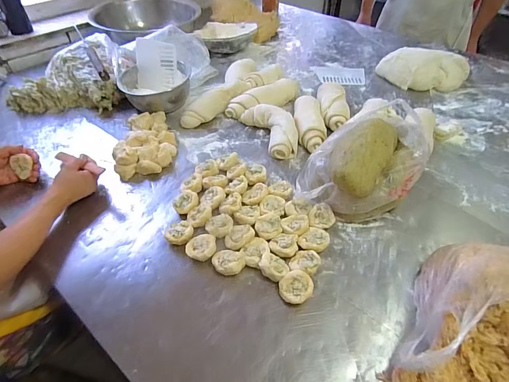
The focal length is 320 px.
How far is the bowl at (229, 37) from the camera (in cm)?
111.1
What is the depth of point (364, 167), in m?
0.547
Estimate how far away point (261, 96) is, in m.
0.830
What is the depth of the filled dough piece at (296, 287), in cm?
50.1
